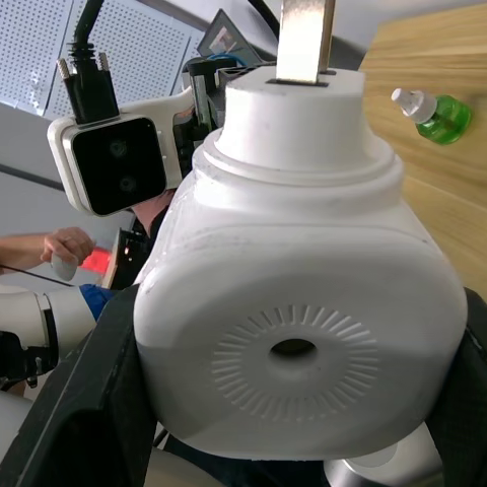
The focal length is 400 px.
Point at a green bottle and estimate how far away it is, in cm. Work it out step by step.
Pixel: (442, 117)
Edge pixels: (419, 132), (437, 96)
Apparent size = √((437 - 419)² + (132 - 96)²) = 40 px
True size ≈ 3.8 cm
Distance = focal length × true size / apparent size = 400 × 3.8 / 40 = 38.0 cm
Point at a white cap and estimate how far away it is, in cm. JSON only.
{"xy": [417, 103], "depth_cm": 37.7}
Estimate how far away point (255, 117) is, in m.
0.062
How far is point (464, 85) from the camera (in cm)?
40.8
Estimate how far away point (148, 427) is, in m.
0.079
